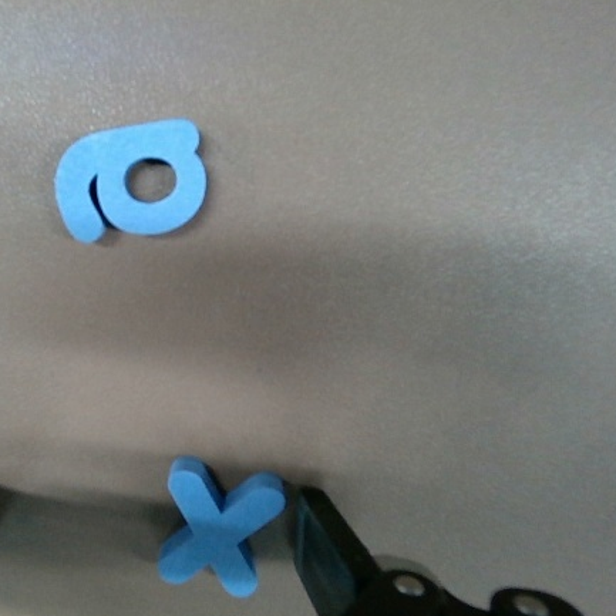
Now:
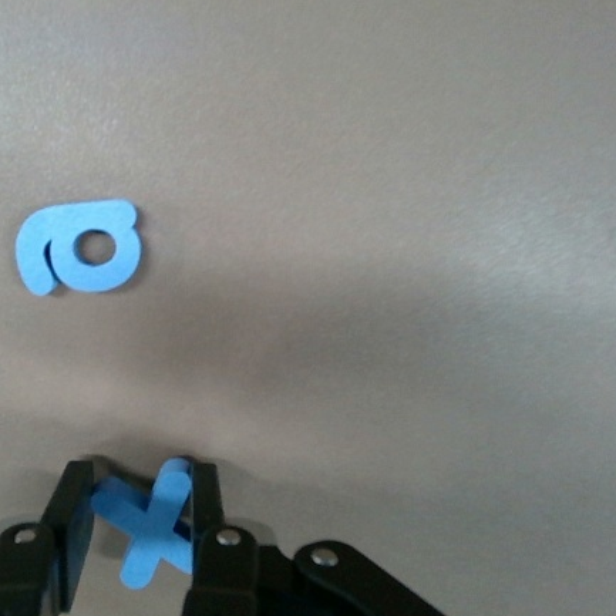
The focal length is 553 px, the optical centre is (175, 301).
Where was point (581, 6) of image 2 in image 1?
out of view
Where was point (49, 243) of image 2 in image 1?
[95, 179]
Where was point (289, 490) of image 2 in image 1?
[390, 460]
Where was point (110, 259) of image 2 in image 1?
[169, 194]
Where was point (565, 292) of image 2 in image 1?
out of view
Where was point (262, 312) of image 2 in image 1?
[352, 250]
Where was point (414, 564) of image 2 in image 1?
[540, 540]
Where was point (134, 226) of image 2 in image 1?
[197, 152]
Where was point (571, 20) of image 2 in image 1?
out of view
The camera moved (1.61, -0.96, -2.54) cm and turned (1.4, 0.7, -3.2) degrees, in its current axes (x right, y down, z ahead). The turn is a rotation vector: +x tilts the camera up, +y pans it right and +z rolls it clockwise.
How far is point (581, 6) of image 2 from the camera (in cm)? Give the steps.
In image 1: out of view, so can't triangulate
Estimated depth ≈ 14.2 cm
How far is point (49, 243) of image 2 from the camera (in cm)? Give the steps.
In image 1: (95, 179)
Lens distortion: small
Corrected for the turn = (95, 179) rotated by (-1.4, -0.7, 3.2) degrees = (95, 188)
Shift in y = 188 − 243 = -55 px
Pixels from centre = 188 − 301 = -113 px
Depth = (focal length × move down − pixels from centre × move ahead) ÷ shift = (553 × (-0.96) − (-113) × (-2.54)) ÷ (-55) = (-530.88 − 287.02) ÷ (-55) = -817.9 ÷ (-55) = 14.9 cm
